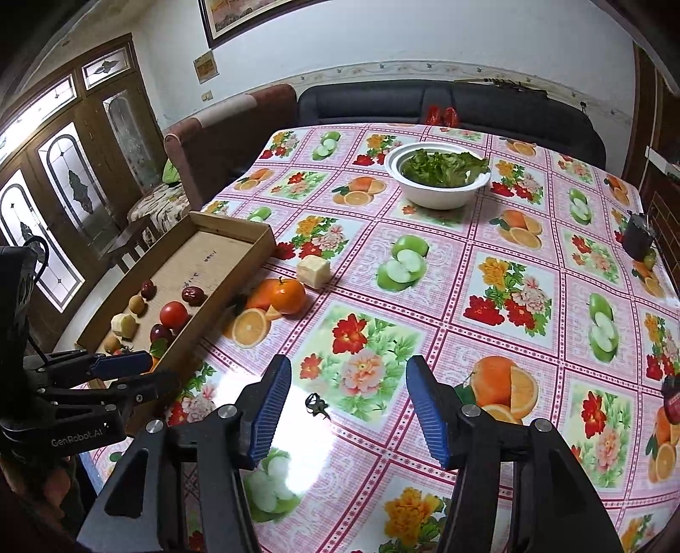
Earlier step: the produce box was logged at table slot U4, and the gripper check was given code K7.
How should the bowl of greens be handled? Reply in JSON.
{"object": "bowl of leafy greens", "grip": "hold firmly by the rim", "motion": "lift slowly and keep level", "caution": "avoid crushing or spilling the leaves"}
Quick one: depth of the white bowl at x=437, y=197, in centimeters? Just the number.
29.9
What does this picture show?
Black robot grippers with blue pads reach over a table with a fruit-and-flower tablecloth, holding a bowl of leafy greens and a cardboard box of assorted produce, in a room with a sofa.
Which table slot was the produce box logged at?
The produce box was logged at table slot U4.
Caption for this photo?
Robot grippers at a colorful table
